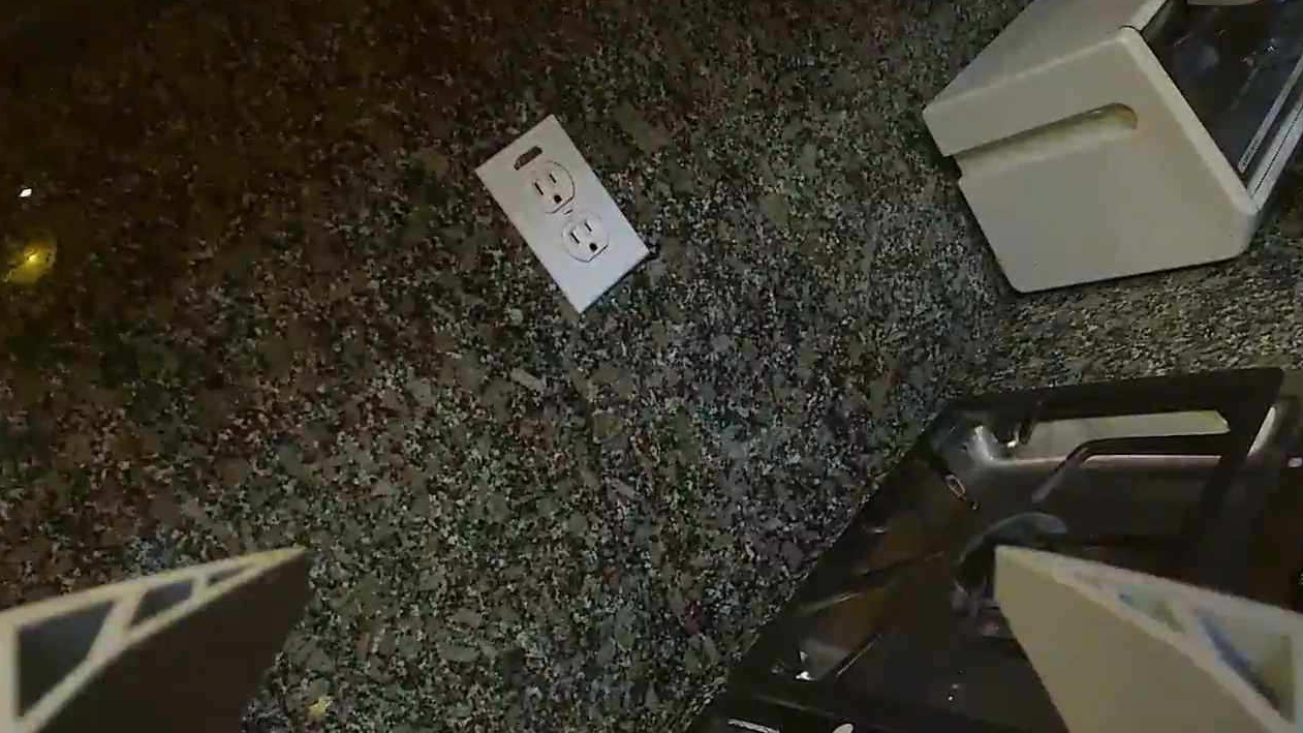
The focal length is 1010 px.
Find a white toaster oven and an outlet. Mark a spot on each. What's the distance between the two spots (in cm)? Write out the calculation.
White toaster oven: at (1123, 135), depth ≈ 68.9 cm
Outlet: at (545, 185), depth ≈ 64.4 cm
Offset across the image ≈ 40.2 cm
Depth offset = 68.9 − 64.4 = 4.5 cm
Distance = √(offset across the image² + depth offset²) = √(40.2² + 4.5²) = 40.5 cm
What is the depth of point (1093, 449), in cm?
58.8
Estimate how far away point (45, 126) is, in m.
0.50
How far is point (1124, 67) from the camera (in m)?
0.66
